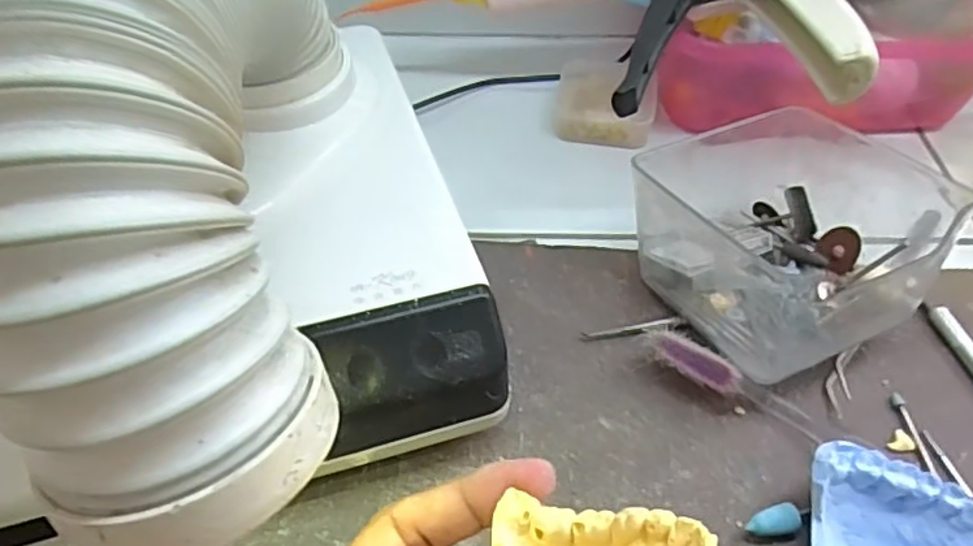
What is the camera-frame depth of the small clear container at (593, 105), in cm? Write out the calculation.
Opposite edges: (552, 108), (656, 108)
Real span across the line of sight: about 5.9 cm
Span in the image = 656 - 552 = 104 px
Focal length: about 730 px
Distance from the camera = focal length * real span / span in the image = 730 * 5.9 / 104 = 41.4 cm
